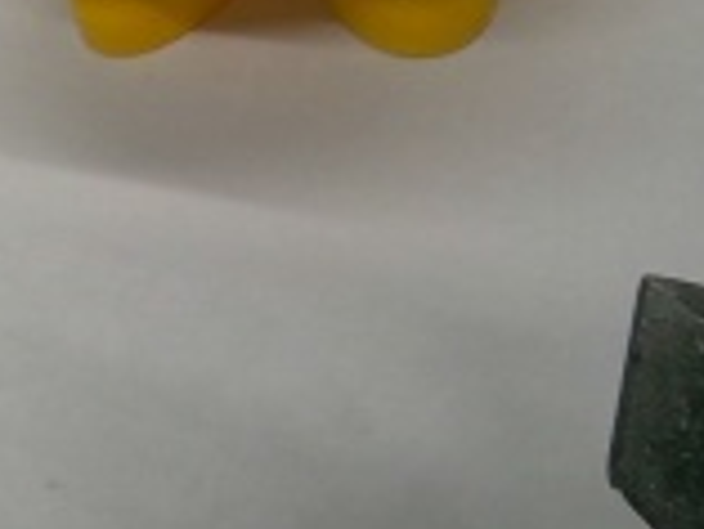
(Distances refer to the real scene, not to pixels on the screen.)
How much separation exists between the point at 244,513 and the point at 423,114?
81 mm

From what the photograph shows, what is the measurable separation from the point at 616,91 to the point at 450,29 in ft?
0.10

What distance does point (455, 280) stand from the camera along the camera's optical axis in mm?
165

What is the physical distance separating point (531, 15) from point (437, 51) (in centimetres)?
2.0

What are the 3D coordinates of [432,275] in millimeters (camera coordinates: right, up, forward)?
(13, -2, 166)

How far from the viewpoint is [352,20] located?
7.68 inches

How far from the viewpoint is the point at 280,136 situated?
18.6 centimetres

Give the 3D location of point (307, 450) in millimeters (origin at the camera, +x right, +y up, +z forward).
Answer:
(-7, -29, 151)

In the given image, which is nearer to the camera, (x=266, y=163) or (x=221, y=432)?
(x=221, y=432)

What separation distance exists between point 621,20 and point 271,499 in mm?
111

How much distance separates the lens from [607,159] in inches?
6.90

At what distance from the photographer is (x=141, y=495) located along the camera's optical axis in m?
0.15

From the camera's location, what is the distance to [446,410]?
6.01 inches

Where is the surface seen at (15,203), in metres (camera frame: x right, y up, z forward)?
(-0.066, 0.012, 0.185)

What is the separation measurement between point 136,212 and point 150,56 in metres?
0.04

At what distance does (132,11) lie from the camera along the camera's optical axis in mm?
197

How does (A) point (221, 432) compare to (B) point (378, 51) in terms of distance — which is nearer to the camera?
(A) point (221, 432)

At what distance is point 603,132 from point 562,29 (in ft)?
0.08

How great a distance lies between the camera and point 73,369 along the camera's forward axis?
0.16 meters

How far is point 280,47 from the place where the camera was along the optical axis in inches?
7.83

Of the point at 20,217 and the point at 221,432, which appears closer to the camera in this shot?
the point at 221,432
